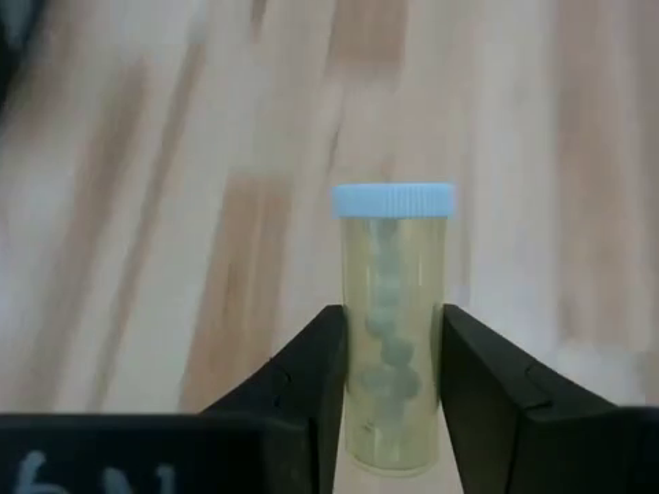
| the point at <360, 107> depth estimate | 26.4 centimeters |
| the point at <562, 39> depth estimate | 27.1 centimeters |
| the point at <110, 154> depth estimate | 26.5 centimeters |
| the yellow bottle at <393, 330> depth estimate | 9.3 centimeters |
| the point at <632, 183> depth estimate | 23.5 centimeters |
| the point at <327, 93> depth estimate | 26.9 centimeters |
